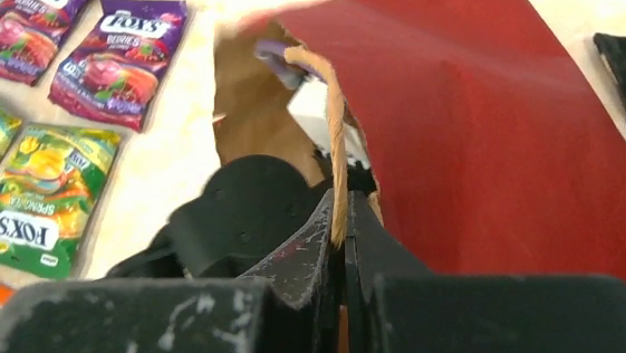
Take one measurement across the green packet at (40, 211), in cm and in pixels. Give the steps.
Physical size ≈ 16.2 cm
Edge pixels: (20, 269), (71, 127)
Apparent size = √((71 - 20)² + (269 - 127)²) = 151 px
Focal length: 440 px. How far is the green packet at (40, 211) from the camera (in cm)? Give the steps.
Depth = focal length × physical size / apparent size = 440 × 16.2 / 151 = 47.2 cm
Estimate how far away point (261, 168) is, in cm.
22.3
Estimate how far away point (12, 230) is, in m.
0.473
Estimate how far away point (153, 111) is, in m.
0.521
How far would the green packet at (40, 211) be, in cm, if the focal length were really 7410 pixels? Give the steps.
Depth = focal length × physical size / apparent size = 7410 × 16.2 / 151 = 795.0 cm
